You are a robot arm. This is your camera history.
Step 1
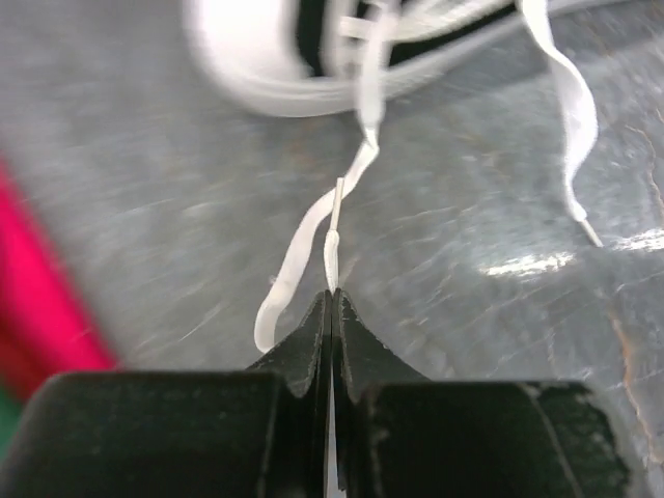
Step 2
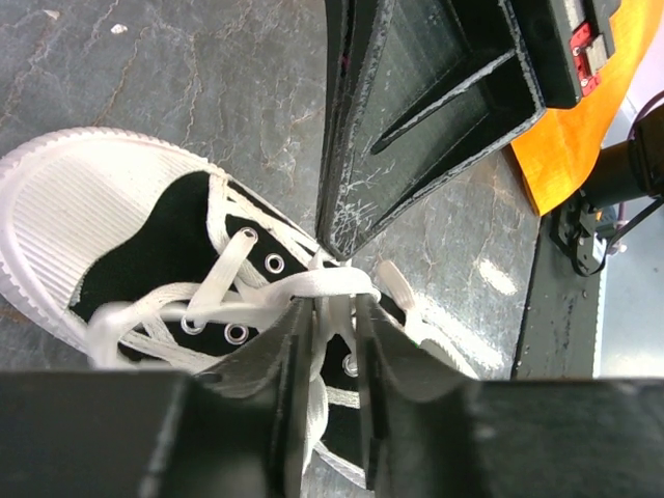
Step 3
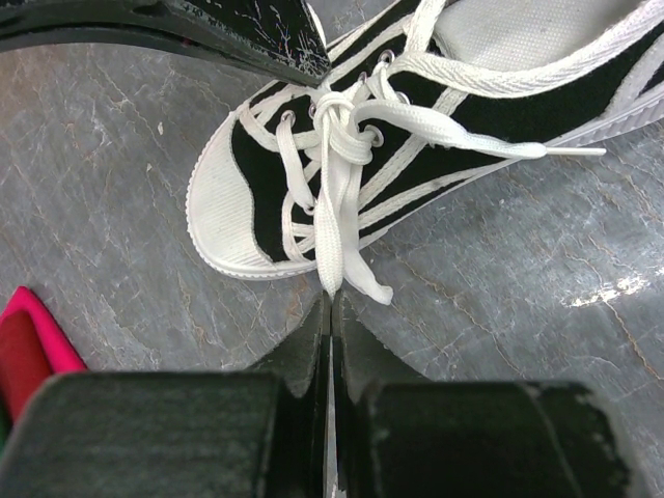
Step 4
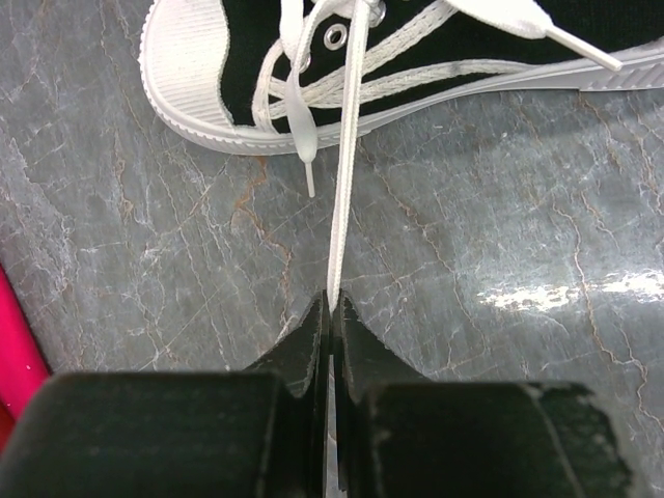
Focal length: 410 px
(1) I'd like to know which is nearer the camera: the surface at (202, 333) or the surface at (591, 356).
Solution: the surface at (591, 356)
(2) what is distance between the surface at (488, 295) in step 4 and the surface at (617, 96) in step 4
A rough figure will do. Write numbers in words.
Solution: nine centimetres
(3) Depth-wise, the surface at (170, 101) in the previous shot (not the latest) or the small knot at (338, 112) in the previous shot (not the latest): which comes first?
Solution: the small knot at (338, 112) in the previous shot (not the latest)
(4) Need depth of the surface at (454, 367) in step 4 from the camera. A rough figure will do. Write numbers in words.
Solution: nineteen centimetres
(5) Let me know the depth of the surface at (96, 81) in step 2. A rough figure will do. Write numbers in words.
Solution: nineteen centimetres
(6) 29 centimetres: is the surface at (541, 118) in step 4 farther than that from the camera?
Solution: no
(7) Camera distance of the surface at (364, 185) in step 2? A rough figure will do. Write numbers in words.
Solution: thirteen centimetres
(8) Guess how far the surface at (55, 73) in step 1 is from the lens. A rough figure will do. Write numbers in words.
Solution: twenty-three centimetres
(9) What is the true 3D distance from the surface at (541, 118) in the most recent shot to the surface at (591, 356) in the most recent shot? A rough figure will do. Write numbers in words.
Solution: ten centimetres
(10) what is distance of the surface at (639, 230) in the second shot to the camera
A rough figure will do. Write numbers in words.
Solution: fifty-six centimetres
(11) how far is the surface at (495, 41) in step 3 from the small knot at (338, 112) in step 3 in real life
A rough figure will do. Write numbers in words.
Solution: seven centimetres
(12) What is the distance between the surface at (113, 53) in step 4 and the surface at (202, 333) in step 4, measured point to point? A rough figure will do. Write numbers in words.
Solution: sixteen centimetres
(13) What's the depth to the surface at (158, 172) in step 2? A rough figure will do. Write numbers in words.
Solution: sixteen centimetres
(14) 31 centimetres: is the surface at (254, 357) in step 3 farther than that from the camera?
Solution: no
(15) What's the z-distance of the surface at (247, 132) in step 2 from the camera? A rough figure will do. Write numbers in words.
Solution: twenty-three centimetres
